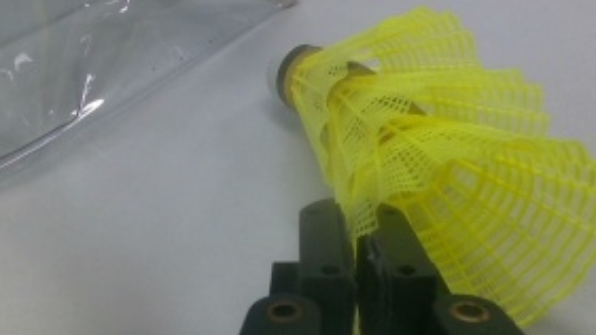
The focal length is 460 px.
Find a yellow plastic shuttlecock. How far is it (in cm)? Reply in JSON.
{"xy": [427, 121], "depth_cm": 10.8}
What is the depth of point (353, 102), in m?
0.12
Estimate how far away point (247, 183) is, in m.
0.17
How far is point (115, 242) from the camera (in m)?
0.16
